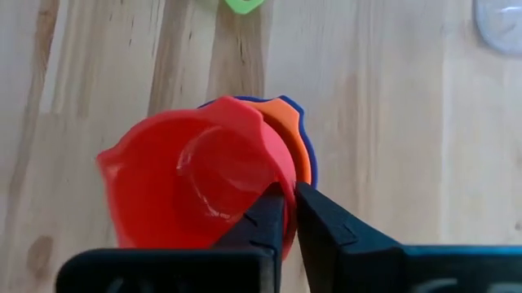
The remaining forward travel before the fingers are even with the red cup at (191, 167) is 1.7 cm.
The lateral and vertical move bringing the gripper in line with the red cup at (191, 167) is 4.6 cm to the left and 0.3 cm up.
